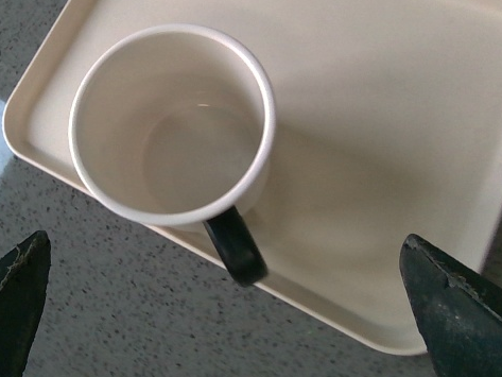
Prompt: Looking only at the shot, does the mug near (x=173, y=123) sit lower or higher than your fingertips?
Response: Higher

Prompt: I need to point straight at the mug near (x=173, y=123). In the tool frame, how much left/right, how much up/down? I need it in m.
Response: Left 0.020 meters / down 0.055 meters

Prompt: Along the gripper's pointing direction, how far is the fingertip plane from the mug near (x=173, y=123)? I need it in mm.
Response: 176 millimeters

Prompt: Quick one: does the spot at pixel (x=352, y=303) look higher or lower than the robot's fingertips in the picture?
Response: Lower

